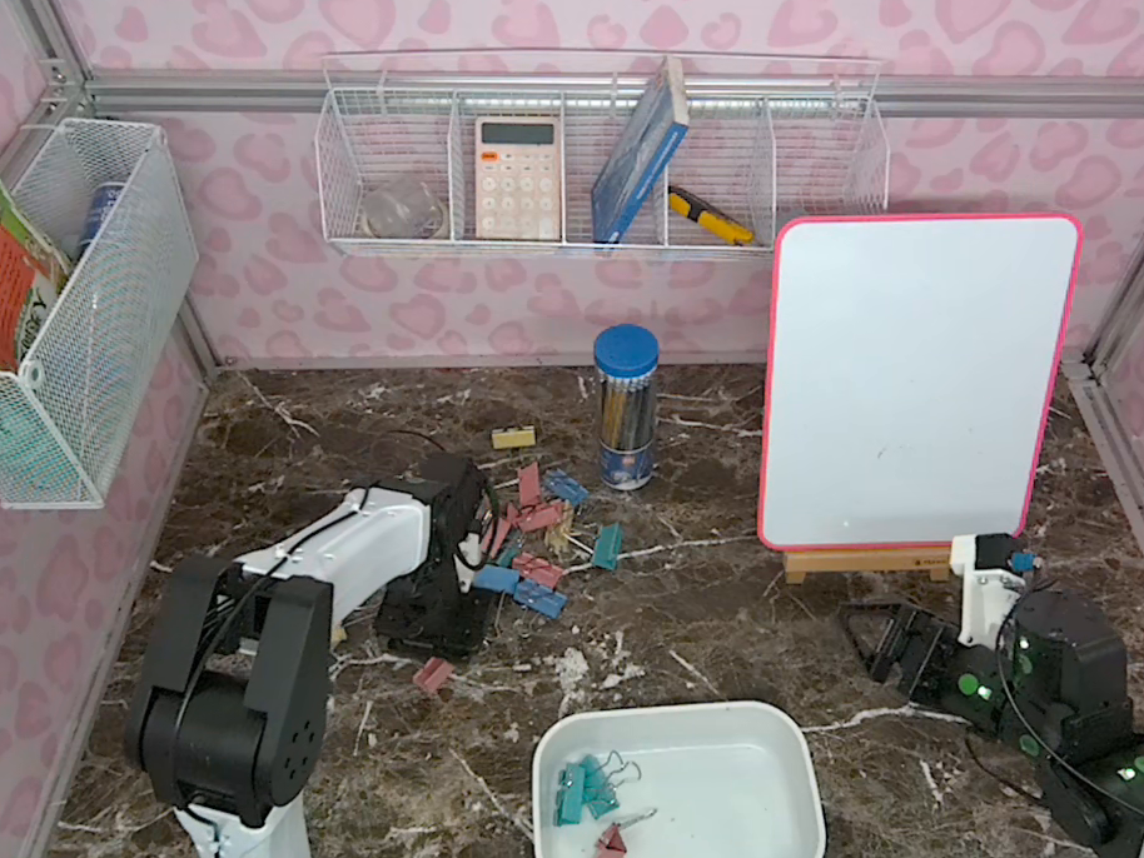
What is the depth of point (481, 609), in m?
0.879
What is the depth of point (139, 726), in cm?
51.7
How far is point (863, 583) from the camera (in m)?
1.017
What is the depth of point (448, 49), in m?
0.956
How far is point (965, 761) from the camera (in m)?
0.892
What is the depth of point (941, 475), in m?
0.951
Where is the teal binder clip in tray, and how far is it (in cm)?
(581, 784), 86.3 cm
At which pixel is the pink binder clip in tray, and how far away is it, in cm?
(611, 846), 80.4 cm
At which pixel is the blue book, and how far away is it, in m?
(627, 189), 0.920 m
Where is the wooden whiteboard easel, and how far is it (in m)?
(825, 560), 0.987 m
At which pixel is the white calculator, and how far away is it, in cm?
(520, 159), 96.4 cm
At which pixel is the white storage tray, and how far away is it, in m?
(635, 806), 0.865 m
